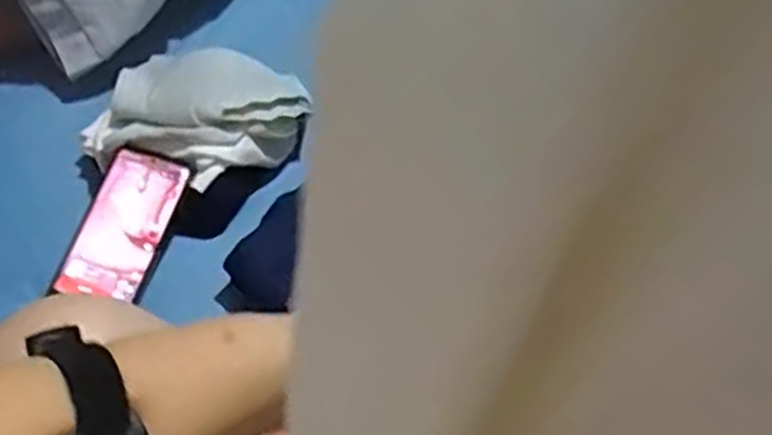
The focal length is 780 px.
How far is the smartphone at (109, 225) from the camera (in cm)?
69.3
